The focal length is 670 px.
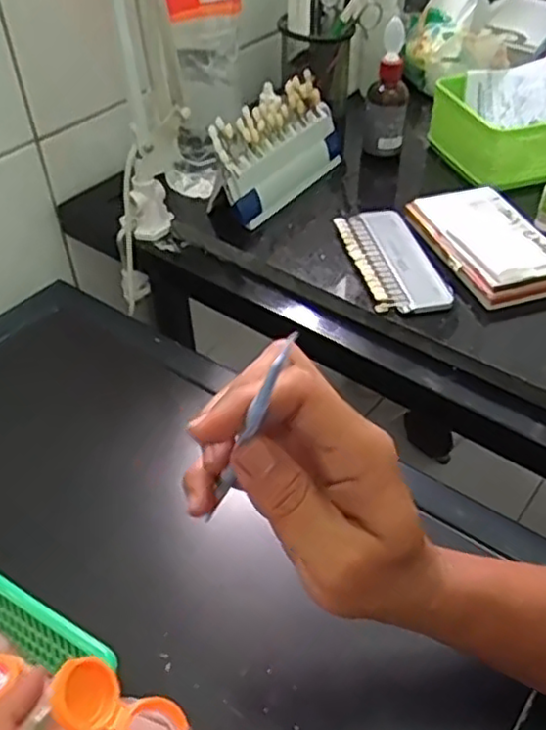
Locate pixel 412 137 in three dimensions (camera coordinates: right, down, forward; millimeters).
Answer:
(192, -303, 948)

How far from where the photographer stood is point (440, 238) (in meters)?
0.614

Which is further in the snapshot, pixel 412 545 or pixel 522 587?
pixel 522 587

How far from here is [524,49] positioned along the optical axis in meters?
0.961

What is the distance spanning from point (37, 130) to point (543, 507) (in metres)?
0.616

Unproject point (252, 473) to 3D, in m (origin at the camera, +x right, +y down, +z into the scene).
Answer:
(-0.008, 0.046, 0.275)

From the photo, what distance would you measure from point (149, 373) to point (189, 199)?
0.225 metres

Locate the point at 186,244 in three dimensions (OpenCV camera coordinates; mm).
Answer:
(-81, -111, 665)

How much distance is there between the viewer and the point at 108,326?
25.11 inches

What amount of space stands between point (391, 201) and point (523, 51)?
1.229 feet

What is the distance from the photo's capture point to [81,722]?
0.246 metres

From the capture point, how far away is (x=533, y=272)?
0.563 m

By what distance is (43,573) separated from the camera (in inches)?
22.54

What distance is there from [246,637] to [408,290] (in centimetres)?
33.5

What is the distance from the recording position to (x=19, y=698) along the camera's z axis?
0.286 metres

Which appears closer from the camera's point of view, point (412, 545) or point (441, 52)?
point (412, 545)

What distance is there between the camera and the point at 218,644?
1.861 feet

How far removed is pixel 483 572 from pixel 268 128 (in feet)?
1.569

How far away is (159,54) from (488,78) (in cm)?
37.4

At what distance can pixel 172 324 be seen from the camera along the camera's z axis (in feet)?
2.960

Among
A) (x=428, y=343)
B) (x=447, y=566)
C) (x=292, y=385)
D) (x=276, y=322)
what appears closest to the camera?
(x=292, y=385)

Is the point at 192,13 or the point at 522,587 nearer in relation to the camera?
the point at 522,587

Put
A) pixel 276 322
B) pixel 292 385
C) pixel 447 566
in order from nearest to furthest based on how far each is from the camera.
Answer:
pixel 292 385 < pixel 447 566 < pixel 276 322
